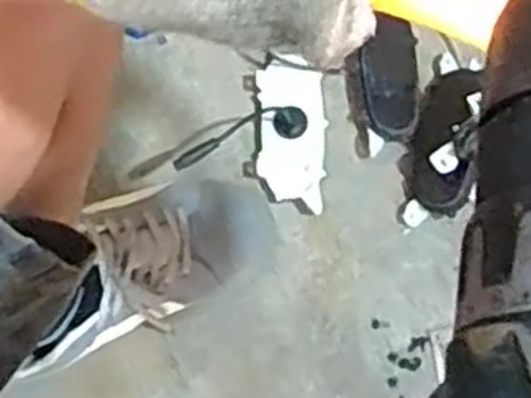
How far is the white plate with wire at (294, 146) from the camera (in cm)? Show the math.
Edge pixels: (298, 58), (300, 212)
Physical size: about 13.4 cm
Size in the image = sqrt((300 - 298)^2 + (212 - 58)^2) = 154 px
Focal length: about 910 px
Distance from the camera = focal length * physical size / size in the image = 910 * 13.4 / 154 = 79.2 cm
